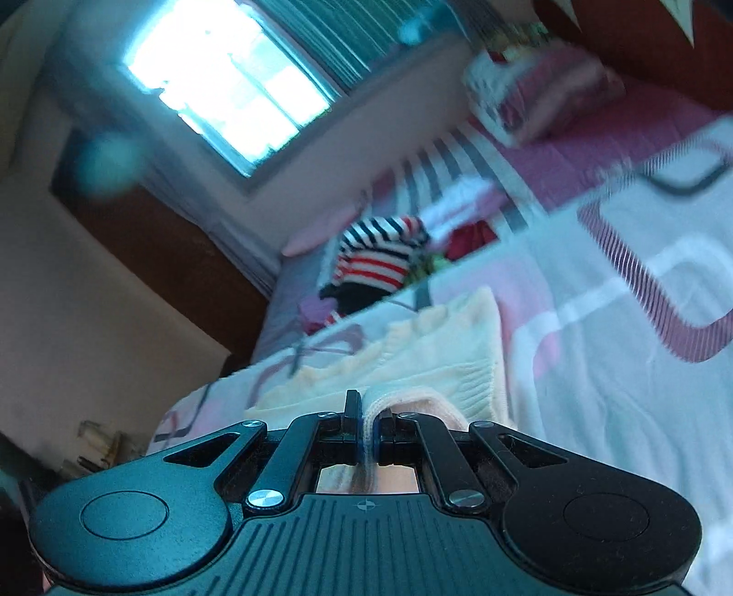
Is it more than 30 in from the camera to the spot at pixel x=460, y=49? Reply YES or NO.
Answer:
YES.
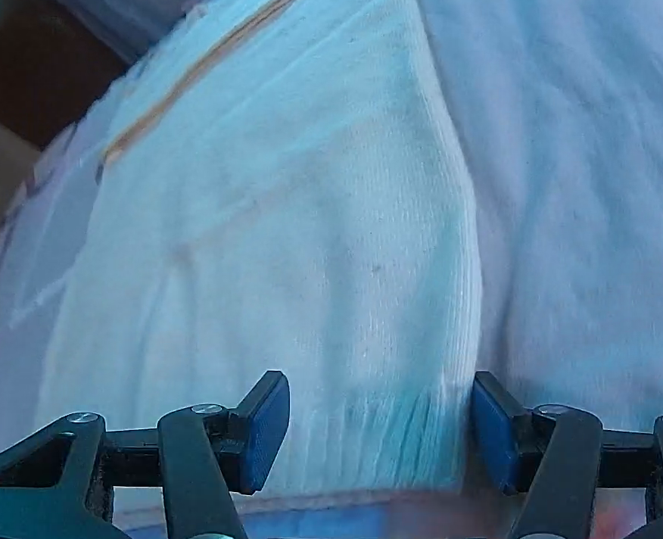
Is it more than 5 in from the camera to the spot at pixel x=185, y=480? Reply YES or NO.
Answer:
NO.
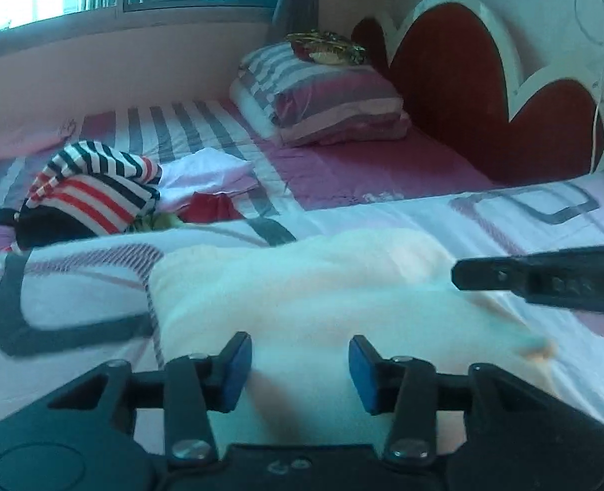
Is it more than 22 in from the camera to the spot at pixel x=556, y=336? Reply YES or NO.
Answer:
NO.
